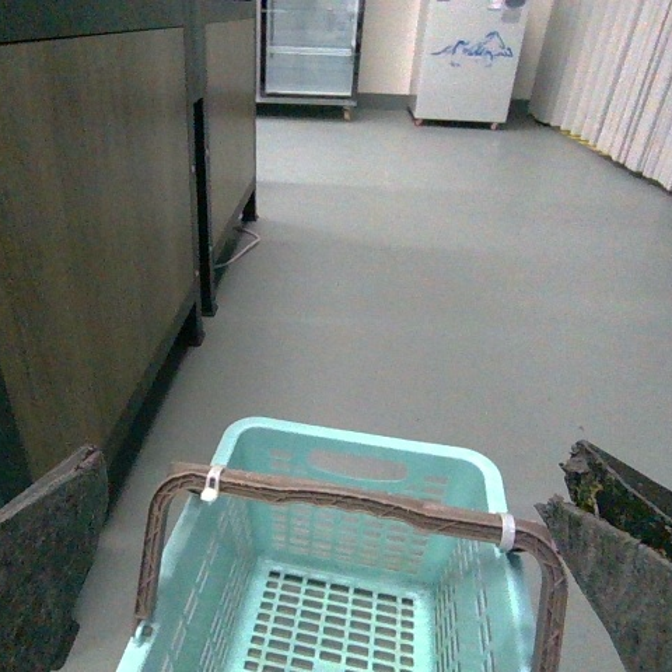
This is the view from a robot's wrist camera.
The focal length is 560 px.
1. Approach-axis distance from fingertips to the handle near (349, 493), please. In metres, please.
around 0.192 metres
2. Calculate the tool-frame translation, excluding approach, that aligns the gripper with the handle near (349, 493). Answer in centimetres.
3.7 centimetres to the right, 20.6 centimetres down
